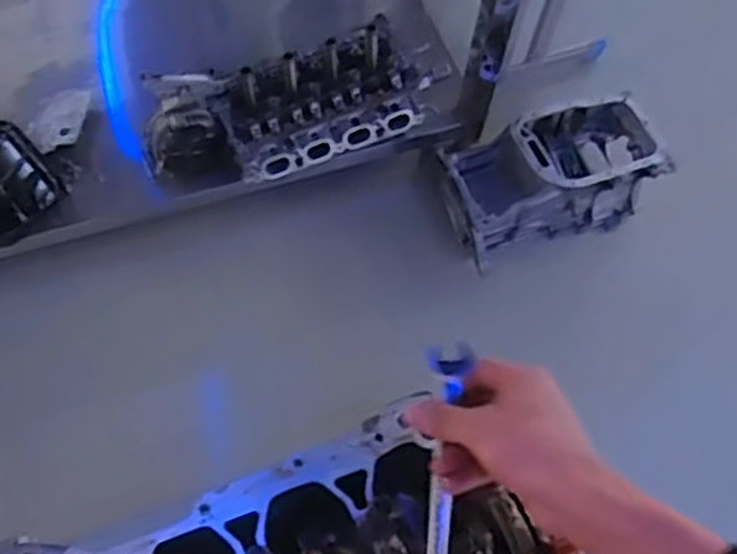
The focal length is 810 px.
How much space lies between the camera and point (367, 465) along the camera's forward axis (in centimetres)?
61.7

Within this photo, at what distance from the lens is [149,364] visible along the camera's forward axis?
1.94 metres

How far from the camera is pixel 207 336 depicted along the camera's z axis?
6.449ft

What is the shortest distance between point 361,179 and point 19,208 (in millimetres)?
724

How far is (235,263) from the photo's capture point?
193.1 centimetres

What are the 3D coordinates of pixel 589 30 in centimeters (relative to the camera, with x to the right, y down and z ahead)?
(59.7, -66.6, 224.1)

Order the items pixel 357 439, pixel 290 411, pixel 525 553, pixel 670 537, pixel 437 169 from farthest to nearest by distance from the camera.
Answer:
pixel 290 411
pixel 437 169
pixel 357 439
pixel 525 553
pixel 670 537

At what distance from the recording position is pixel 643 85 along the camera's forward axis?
2347 millimetres

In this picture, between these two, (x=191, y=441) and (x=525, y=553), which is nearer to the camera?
(x=525, y=553)

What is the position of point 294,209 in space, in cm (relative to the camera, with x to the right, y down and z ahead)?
(-17.2, -15.7, 187.8)

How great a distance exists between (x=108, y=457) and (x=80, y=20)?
3.380 ft

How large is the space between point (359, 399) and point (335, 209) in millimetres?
474

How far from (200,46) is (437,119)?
679mm

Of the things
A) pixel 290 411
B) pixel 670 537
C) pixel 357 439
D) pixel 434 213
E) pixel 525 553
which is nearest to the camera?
pixel 670 537

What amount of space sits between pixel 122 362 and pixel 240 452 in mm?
370

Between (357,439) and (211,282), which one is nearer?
(357,439)

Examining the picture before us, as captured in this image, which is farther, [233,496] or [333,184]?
[333,184]

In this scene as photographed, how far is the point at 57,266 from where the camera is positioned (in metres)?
1.79

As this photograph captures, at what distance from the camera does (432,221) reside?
1838mm

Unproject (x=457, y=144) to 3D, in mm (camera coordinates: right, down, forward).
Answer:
(192, -288, 1788)

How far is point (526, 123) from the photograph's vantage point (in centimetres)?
162.6

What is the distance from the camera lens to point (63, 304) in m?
1.83

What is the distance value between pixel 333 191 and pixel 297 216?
0.11 m
